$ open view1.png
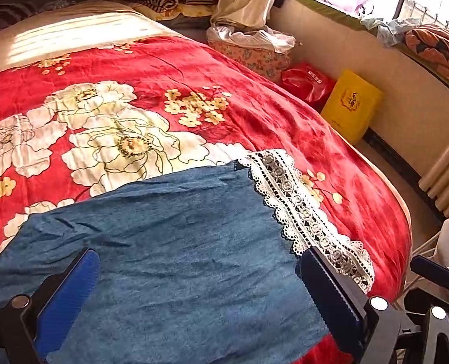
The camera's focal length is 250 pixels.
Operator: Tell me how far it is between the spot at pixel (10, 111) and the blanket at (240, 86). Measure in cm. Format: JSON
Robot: {"estimate_cm": 41.4}
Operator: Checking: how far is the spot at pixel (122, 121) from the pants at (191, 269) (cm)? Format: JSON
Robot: {"estimate_cm": 22.9}
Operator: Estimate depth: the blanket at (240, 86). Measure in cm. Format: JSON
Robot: {"estimate_cm": 43.3}
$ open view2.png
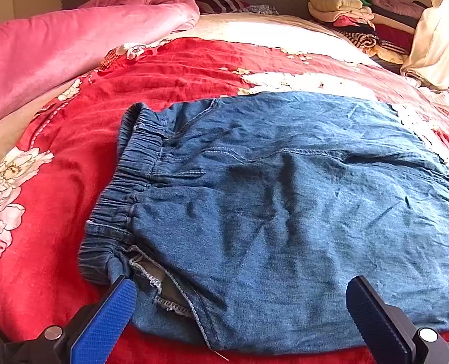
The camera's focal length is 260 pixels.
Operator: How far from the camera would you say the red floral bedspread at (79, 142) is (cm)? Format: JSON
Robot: {"estimate_cm": 30.3}
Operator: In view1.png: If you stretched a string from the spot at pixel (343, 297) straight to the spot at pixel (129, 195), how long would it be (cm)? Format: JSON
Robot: {"estimate_cm": 18.2}
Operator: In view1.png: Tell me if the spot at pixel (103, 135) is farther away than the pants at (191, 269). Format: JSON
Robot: {"estimate": true}
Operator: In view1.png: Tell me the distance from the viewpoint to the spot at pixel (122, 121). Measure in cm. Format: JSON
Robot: {"estimate_cm": 31.6}
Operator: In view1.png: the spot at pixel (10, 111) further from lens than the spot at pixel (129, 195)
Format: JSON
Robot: {"estimate": true}
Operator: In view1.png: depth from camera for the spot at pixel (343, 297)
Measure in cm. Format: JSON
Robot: {"estimate_cm": 7.4}
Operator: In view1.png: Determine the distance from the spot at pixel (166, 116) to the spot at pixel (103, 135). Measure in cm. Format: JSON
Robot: {"estimate_cm": 9.8}
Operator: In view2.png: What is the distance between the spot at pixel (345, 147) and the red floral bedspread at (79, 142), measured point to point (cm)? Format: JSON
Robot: {"estimate_cm": 32.5}
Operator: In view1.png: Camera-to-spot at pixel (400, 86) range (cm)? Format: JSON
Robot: {"estimate_cm": 108.8}
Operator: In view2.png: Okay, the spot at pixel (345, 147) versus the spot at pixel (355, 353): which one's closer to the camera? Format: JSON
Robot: {"estimate": "spot at pixel (355, 353)"}
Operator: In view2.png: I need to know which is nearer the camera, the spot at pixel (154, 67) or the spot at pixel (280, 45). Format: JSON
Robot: {"estimate": "spot at pixel (154, 67)"}
